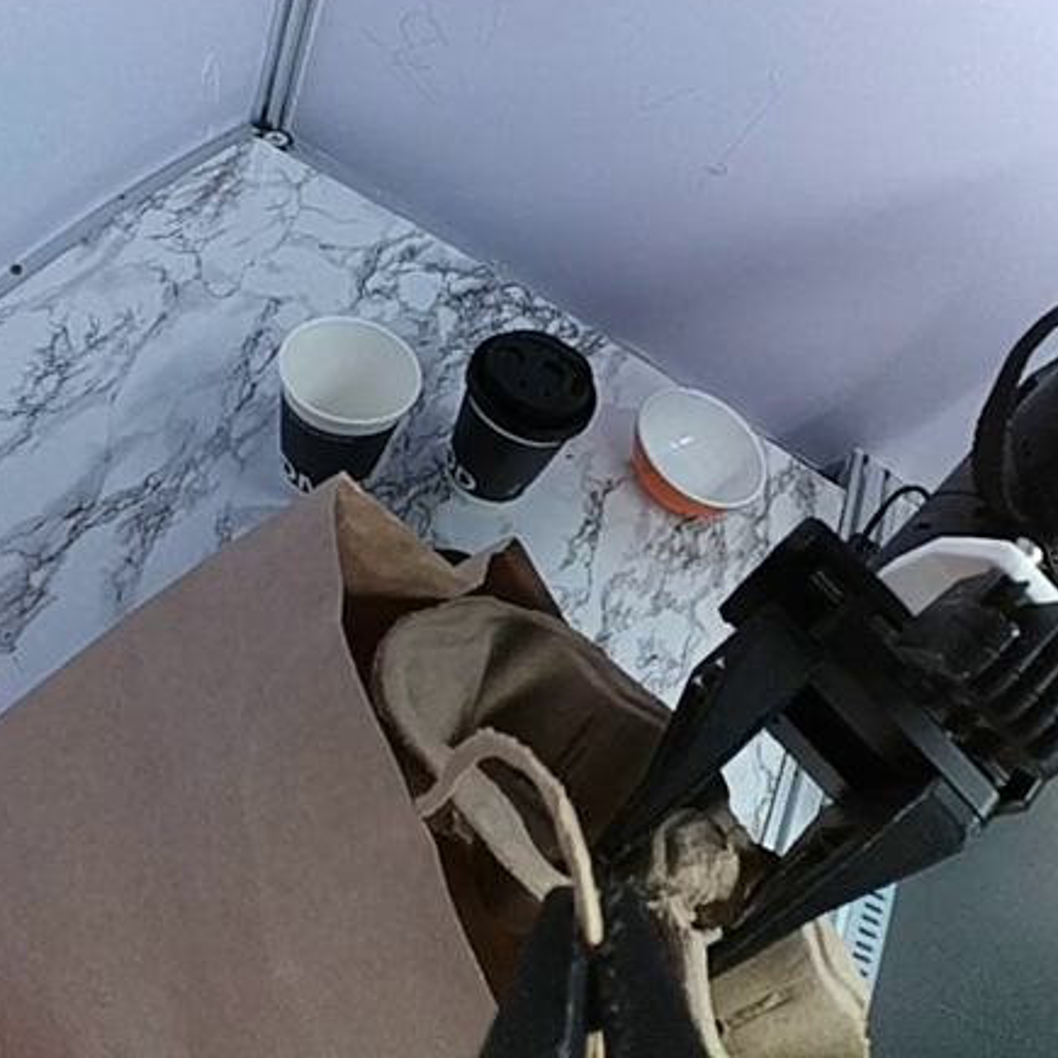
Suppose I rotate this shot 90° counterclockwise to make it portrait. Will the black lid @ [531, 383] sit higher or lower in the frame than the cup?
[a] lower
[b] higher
[b]

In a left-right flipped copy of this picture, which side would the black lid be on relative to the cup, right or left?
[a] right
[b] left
[b]

